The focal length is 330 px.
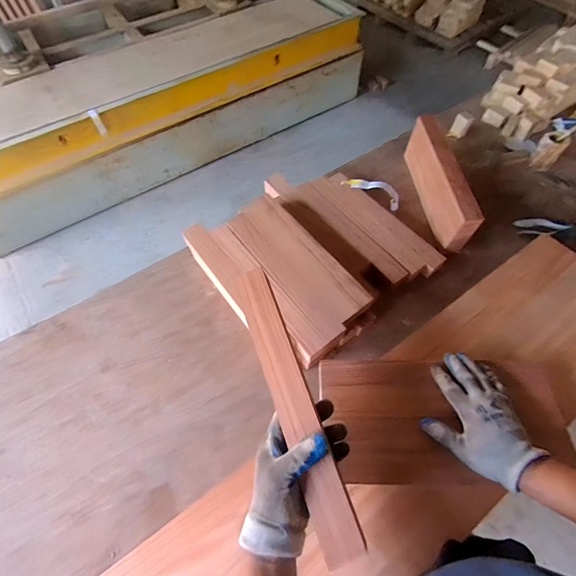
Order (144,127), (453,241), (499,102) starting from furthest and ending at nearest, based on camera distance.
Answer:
(144,127), (499,102), (453,241)

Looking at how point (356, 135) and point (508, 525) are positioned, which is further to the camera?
point (356, 135)

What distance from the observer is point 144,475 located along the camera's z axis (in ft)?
2.01

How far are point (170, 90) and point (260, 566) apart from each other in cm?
187.3

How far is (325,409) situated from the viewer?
0.47 meters

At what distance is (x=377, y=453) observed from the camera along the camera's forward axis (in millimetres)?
510

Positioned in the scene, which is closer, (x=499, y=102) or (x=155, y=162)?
(x=499, y=102)

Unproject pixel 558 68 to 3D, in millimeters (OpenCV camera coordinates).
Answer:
(792, -643, 963)

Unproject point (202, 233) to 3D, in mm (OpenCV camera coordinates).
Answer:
(-199, -127, 764)

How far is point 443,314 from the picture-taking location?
66.0 cm

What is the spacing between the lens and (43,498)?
23.24 inches

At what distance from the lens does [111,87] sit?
154.6 centimetres

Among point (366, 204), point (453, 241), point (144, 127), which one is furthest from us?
point (144, 127)

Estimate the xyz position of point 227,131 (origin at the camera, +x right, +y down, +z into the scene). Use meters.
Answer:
(-0.348, -0.901, 1.901)

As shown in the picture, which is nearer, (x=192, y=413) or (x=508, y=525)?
(x=192, y=413)

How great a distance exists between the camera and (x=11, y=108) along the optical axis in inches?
56.14

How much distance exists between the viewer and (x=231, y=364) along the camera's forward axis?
0.70 metres

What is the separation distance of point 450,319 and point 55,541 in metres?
0.81

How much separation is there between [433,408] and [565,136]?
0.84 metres

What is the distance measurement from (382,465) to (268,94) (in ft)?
6.39

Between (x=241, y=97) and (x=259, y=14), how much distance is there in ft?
1.23

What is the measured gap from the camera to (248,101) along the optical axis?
6.068 ft

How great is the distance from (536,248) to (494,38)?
183.3 cm
